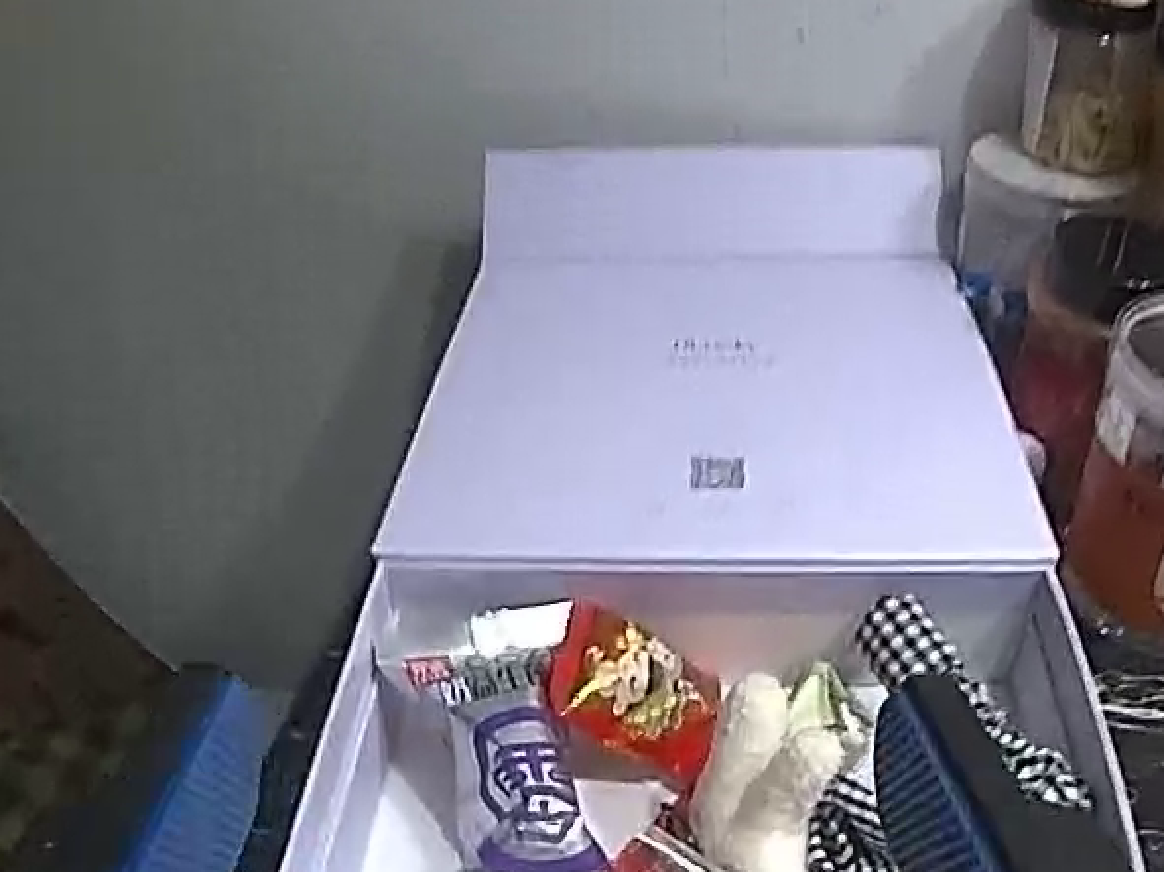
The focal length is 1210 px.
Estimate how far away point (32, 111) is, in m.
0.675
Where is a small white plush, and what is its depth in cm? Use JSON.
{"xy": [769, 774], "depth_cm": 30.1}
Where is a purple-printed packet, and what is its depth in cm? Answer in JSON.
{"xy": [517, 804], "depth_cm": 31.7}
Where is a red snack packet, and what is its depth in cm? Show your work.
Position in the image: (635, 695)
Opposite edges: (602, 749), (665, 644)
Span in pixels = sqrt((665 - 602)**2 + (749 - 644)**2) = 122 px
Real span ~ 3.8 cm
Distance = focal length * real span / span in pixels = 1210 * 3.8 / 122 = 37.7 cm
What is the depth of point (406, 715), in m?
0.375
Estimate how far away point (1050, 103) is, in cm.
49.7
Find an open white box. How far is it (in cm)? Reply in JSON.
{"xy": [1078, 735], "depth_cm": 32.5}
